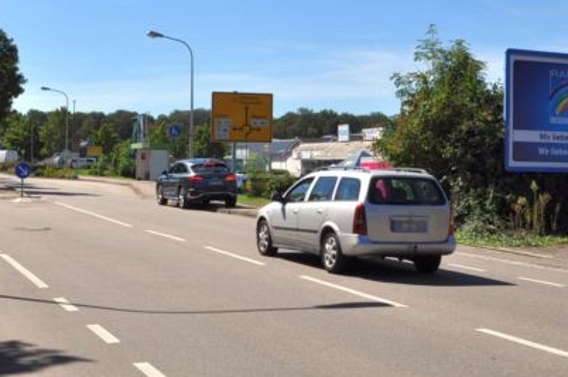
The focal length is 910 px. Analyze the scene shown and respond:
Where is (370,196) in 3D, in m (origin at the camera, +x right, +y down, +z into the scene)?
(1.30, 0.12, 13.67)

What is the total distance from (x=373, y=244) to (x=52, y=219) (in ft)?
48.2

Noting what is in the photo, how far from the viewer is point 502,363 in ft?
26.1

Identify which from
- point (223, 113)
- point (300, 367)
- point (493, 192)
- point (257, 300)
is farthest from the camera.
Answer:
point (223, 113)

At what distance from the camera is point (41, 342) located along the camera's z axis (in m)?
8.95

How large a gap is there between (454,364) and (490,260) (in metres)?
10.2

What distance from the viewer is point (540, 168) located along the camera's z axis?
2186cm

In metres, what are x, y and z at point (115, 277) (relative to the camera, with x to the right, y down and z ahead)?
(-2.50, 1.31, 13.69)

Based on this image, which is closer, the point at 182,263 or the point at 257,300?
the point at 257,300

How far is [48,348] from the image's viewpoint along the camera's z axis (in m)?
8.67

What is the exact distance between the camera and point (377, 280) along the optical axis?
541 inches

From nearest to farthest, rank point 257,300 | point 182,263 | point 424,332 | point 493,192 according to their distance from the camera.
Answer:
1. point 424,332
2. point 257,300
3. point 182,263
4. point 493,192

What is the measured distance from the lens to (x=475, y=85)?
24.1 metres

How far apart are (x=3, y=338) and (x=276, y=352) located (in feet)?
9.28

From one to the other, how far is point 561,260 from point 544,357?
1014 cm

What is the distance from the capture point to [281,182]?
38.5 meters

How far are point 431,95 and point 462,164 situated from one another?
2260 millimetres

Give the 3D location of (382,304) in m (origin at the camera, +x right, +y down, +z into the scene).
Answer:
(1.21, 1.41, 11.29)

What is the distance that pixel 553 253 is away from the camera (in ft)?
62.3

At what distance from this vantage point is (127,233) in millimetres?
21537

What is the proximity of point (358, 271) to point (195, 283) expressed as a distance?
2.98m

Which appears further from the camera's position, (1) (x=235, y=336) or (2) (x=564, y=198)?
(2) (x=564, y=198)

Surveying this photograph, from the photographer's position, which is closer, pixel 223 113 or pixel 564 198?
pixel 564 198
